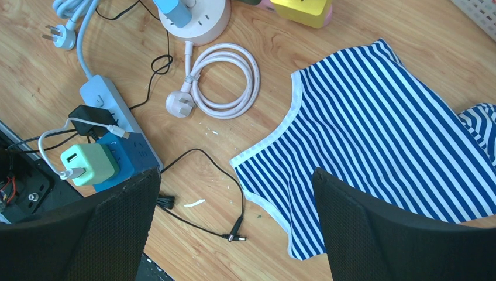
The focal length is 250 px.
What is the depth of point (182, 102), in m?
0.342
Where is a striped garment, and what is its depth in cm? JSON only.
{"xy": [369, 127], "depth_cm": 30.7}
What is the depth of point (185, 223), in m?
0.367
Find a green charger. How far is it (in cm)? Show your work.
Location: (88, 156)
Edge pixels: (79, 144), (100, 182)
Span in pixels = sqrt((100 - 79)**2 + (182 - 144)**2) = 43 px
Actual span ~ 4.5 cm
Depth = focal length * actual span / span in pixels = 250 * 4.5 / 43 = 26.2 cm
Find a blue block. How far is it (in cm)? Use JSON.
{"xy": [130, 149], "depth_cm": 30.8}
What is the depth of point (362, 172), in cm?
30.4
